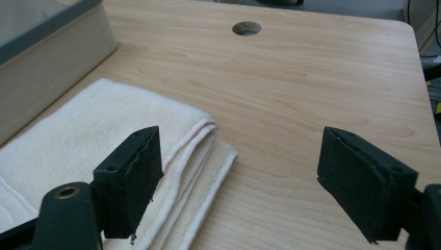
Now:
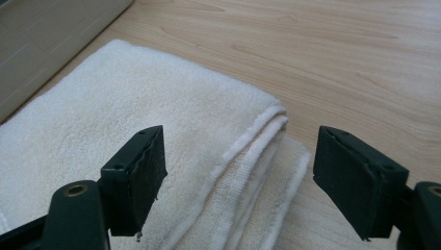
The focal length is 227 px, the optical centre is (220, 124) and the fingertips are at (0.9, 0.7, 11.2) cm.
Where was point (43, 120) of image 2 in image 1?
[50, 132]
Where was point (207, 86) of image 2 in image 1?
[164, 108]
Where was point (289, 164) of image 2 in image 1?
[220, 157]
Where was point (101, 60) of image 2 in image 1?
[92, 93]
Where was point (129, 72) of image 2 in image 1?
[112, 100]
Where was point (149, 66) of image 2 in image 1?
[126, 96]
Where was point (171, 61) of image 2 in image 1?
[141, 93]
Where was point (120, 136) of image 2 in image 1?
[104, 143]
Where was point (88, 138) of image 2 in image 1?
[82, 143]
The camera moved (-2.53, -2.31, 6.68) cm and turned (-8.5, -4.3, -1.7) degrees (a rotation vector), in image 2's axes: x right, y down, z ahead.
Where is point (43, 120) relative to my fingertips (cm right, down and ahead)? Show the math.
Same point in image 1: (50, 132)
Lens distortion: small
Corrected for the turn = (50, 132) rotated by (8.5, 4.3, 1.7) degrees = (74, 94)
Shift in x = 74 - 43 = 31 px
Pixels from centre = 74 - 220 = -146 px
Depth = (focal length · move right - pixels from centre · move ahead) / shift = (227 · (-2.53) - (-146) · 6.68) / 31 = (-574.31 - (-975.28)) / 31 = 400.97 / 31 = 12.9 cm
Right of the camera ≈ -10.2 cm
Down from the camera ≈ -0.3 cm
From the fingertips = (right, down, depth) - fingertips = (-10.2, -0.3, 12.9) - (0.9, 0.7, 11.2) = (-11.1, -1.0, 1.7) cm
Would closing now pinch that exact spot? no
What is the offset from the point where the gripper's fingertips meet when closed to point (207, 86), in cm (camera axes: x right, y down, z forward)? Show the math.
Same point in image 1: (164, 108)
Lens distortion: small
Corrected for the turn = (164, 108) rotated by (8.5, 4.3, 1.7) degrees = (182, 73)
Shift in x = 182 - 207 = -25 px
Pixels from centre = 182 - 220 = -38 px
Depth = (focal length · move right - pixels from centre · move ahead) / shift = (227 · (-2.53) - (-38) · 6.68) / (-25) = (-574.31 - (-253.84)) / (-25) = -320.47 / (-25) = 12.8 cm
Right of the camera = (x - centre x) · depth / focal length = (207 - 220) · 12.8 / 227 = -0.7 cm
Down from the camera = (y - centre y) · depth / focal length = (86 - 124) · 12.8 / 227 = -2.1 cm
From the fingertips = (right, down, depth) - fingertips = (-0.7, -2.1, 12.8) - (0.9, 0.7, 11.2) = (-1.6, -2.8, 1.6) cm
Would closing now pinch that exact spot? no
